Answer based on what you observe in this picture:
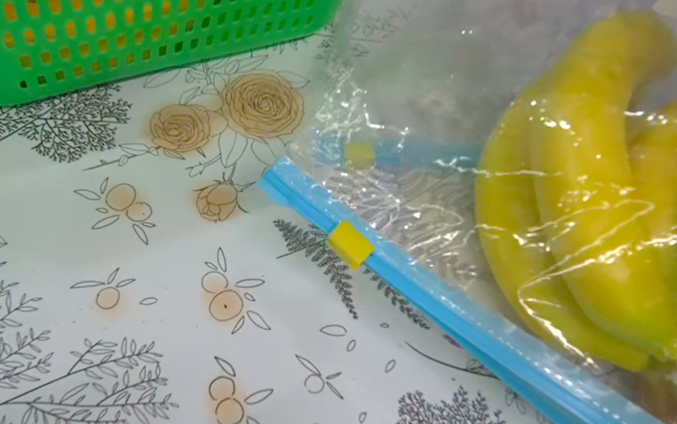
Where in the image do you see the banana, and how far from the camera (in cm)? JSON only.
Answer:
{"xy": [584, 213], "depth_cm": 18.9}

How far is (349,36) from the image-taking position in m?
0.287

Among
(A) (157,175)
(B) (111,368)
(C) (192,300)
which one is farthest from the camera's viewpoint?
(A) (157,175)

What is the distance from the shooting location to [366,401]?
0.184 m

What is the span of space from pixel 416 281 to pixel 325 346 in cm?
3.9

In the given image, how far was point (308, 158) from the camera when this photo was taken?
0.237 metres

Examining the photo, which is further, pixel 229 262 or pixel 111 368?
pixel 229 262

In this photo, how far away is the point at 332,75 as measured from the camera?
0.269 metres

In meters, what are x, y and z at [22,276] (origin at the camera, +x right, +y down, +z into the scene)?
(-0.115, 0.022, 0.174)

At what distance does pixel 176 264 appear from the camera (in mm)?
193

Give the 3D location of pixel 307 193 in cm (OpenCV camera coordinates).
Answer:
(-1.3, -0.6, 20.3)

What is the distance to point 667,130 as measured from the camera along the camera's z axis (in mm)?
207

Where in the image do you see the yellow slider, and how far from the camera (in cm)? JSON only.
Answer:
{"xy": [351, 244], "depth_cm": 19.3}

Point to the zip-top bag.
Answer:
[432, 58]

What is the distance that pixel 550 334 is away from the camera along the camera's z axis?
0.190m

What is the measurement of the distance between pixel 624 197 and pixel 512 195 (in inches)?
1.32

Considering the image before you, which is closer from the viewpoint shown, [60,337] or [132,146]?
[60,337]

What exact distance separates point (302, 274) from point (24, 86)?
0.131 metres

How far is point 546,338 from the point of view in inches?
7.48

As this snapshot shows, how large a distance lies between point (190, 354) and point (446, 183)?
0.432ft
